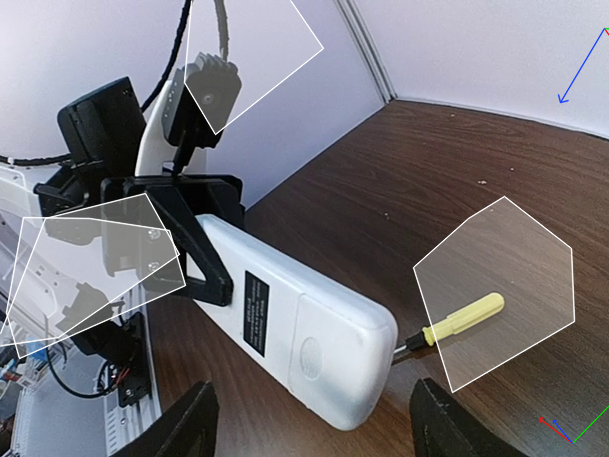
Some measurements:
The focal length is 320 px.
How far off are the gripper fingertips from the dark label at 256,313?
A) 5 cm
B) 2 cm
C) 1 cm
A
